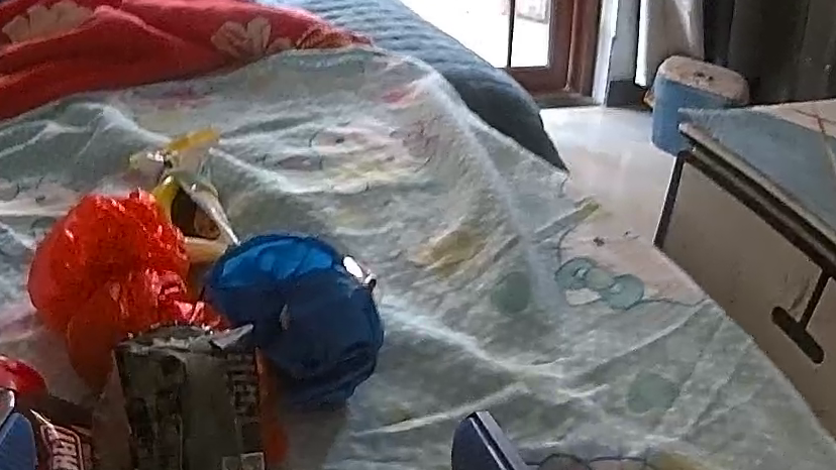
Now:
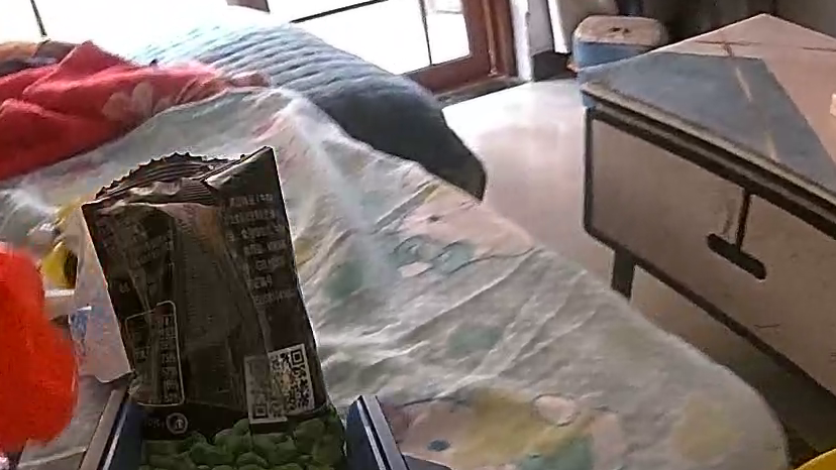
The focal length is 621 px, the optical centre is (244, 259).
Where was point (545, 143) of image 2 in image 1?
[606, 169]
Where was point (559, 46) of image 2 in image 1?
[639, 78]
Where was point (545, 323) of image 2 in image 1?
[719, 388]
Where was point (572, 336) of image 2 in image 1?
[745, 408]
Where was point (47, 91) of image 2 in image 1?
[150, 5]
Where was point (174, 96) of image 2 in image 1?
[293, 39]
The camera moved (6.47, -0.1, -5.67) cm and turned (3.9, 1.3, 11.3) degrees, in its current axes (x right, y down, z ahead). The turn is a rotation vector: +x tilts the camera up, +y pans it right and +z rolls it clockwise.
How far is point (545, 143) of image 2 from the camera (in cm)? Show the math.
In image 1: (606, 169)
Lens distortion: too large to triangulate
Estimated depth ≈ 158.4 cm
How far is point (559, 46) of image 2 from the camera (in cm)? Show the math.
In image 1: (639, 78)
Lens distortion: too large to triangulate
Estimated depth ≈ 174.4 cm
